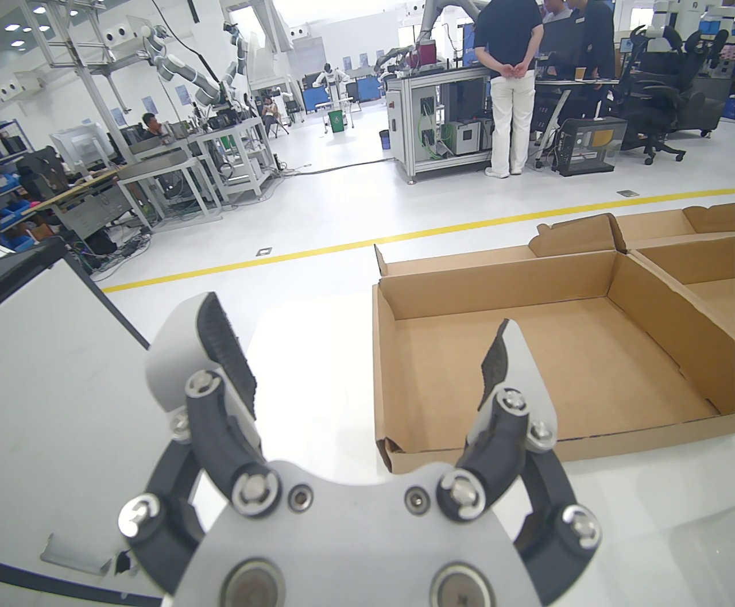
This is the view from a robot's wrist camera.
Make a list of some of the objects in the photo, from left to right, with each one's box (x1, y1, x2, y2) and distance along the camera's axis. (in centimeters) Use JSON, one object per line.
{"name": "white metal workbench", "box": [118, 157, 222, 232], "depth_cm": 343.5}
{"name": "black office chair", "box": [285, 100, 304, 124], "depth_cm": 585.4}
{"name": "green trash bin", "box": [328, 109, 345, 133], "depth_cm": 544.2}
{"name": "open cardboard box", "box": [374, 216, 735, 472], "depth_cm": 28.1}
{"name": "black computer monitor", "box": [539, 17, 585, 67], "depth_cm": 218.5}

